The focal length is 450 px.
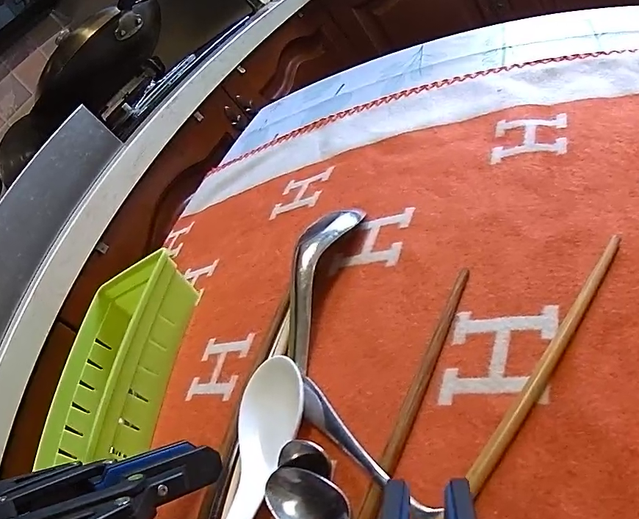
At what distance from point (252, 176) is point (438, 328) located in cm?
29.9

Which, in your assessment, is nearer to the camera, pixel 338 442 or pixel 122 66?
pixel 338 442

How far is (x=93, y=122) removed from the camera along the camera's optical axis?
527mm

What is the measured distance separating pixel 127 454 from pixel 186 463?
0.10 metres

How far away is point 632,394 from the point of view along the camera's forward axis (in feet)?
0.40

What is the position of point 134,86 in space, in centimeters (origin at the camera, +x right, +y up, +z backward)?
(-38.1, 36.1, -80.6)

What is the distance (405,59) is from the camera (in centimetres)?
45.1

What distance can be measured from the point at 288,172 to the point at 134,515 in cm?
31.2

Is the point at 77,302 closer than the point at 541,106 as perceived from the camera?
No

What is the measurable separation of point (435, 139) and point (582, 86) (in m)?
0.11

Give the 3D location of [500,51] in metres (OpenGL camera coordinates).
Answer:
(0.146, 0.198, -0.355)

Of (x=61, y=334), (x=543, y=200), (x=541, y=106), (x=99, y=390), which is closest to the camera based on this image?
(x=543, y=200)

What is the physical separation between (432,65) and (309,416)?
1.144 ft

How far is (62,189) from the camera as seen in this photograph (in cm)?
48.4

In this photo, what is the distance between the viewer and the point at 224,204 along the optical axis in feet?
1.42

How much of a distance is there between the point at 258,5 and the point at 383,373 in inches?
36.57

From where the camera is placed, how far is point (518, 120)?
262 millimetres

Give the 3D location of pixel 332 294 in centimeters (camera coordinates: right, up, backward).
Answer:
(0.7, -1.9, -25.0)

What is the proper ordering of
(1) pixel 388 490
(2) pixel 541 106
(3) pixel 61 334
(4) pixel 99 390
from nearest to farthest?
(1) pixel 388 490 → (2) pixel 541 106 → (4) pixel 99 390 → (3) pixel 61 334

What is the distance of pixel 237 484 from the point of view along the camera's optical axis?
0.20 m

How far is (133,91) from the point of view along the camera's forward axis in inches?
32.24

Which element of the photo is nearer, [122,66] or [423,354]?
[423,354]

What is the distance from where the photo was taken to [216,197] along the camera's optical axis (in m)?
0.46
